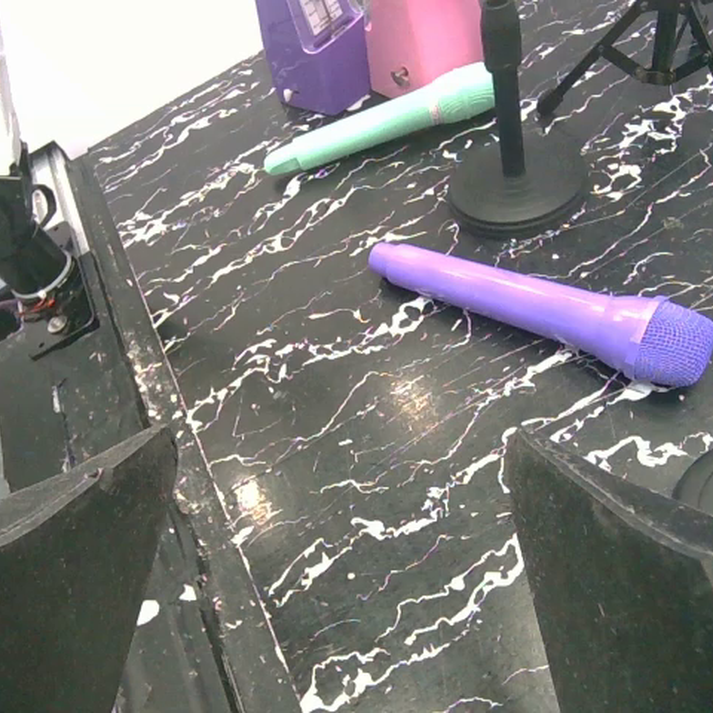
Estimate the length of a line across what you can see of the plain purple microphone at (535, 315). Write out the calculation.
Real size: about 20.2 cm
Endpoints: (407, 289), (712, 351)
Apparent size = sqrt((712 - 407)^2 + (351 - 289)^2) = 311 px
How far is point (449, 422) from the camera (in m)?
0.367
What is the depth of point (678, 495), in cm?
29.2
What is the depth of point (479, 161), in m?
0.484
